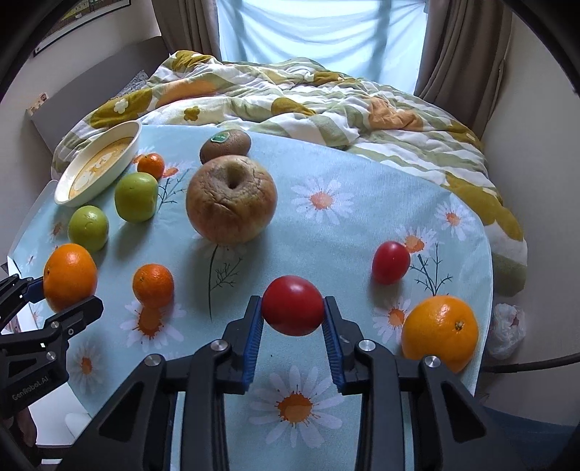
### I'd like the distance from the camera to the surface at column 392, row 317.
15.5 cm

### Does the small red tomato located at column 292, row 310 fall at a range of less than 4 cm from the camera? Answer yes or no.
no

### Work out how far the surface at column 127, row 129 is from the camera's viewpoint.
28.7 cm

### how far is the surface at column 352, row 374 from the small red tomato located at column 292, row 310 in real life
4.2 cm

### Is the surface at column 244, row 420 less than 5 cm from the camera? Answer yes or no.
no

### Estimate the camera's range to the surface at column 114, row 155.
27.5 cm

